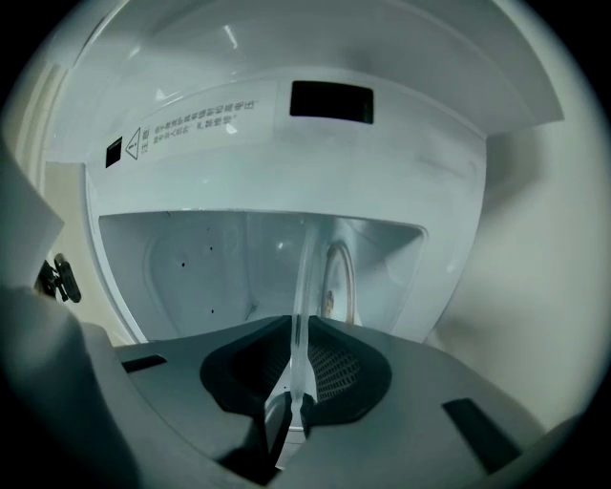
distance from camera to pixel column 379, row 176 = 0.035 meters
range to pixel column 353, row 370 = 0.046 meters
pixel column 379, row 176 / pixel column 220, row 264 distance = 0.269 meters
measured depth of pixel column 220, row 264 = 0.237 meters
